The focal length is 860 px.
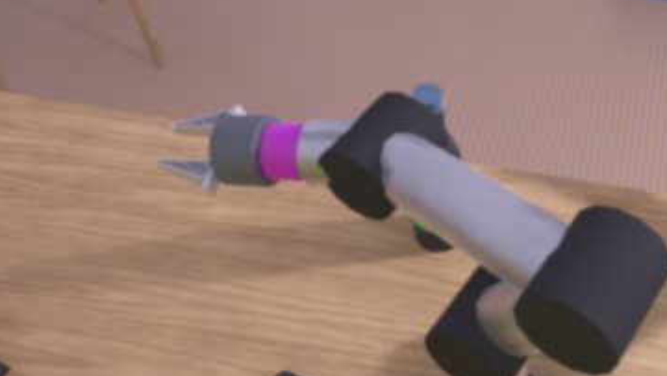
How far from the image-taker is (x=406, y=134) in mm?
763

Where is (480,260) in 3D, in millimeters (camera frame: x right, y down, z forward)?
(110, 55, 647)

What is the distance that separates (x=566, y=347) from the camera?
571 millimetres

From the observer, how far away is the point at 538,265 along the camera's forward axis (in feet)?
1.928

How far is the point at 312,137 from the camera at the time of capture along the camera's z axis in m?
0.795

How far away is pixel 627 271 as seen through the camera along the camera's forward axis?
547 mm

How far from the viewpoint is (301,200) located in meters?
1.089

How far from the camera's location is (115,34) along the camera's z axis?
2738 mm

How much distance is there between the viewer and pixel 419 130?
77.0 cm

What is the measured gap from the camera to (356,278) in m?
1.004
